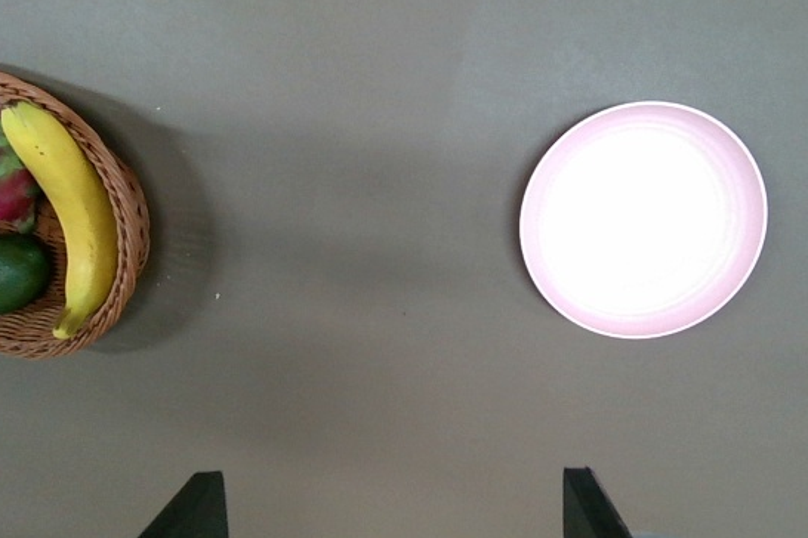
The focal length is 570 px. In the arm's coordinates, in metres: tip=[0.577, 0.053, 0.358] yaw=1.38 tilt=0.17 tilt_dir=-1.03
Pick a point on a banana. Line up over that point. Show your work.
Banana: at (36, 135)
Spot straight below the gripper: (469, 245)
Error right in the picture ≈ -0.317 m
Error up in the picture ≈ 0.101 m
Picture right, in the arm's axes = (cos(yaw), sin(yaw)) = (cos(1.38), sin(1.38)) = (0.190, 0.982)
Picture up, in the arm's axes = (-sin(yaw), cos(yaw)) = (-0.982, 0.190)
Move = error right × picture right + error up × picture up = -0.317 × (0.190, 0.982) + 0.101 × (-0.982, 0.190) = (-0.159, -0.292) m
New position = tip + move = (0.577, 0.053) + (-0.159, -0.292) = (0.418, -0.239) m
Distance to move = √((-0.159)² + (-0.292)²) = 0.332 m
Lined up before moving (within 0.02 m)? 0.332 ≥ 0.02, so no
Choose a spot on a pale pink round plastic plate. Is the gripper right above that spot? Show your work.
Pale pink round plastic plate: at (644, 209)
Spot straight below the gripper: (469, 245)
Error right in the picture ≈ 0.147 m
Error up in the picture ≈ 0.035 m
Picture right, in the arm's axes = (cos(yaw), sin(yaw)) = (cos(1.38), sin(1.38)) = (0.190, 0.982)
Picture up, in the arm's axes = (-sin(yaw), cos(yaw)) = (-0.982, 0.190)
Move = error right × picture right + error up × picture up = 0.147 × (0.190, 0.982) + 0.035 × (-0.982, 0.190) = (-0.006, 0.151) m
New position = tip + move = (0.577, 0.053) + (-0.006, 0.151) = (0.571, 0.204) m
Distance to move = √((-0.006)² + 0.151²) = 0.151 m
Lined up (within 0.02 m)? 0.151 ≥ 0.02, so no
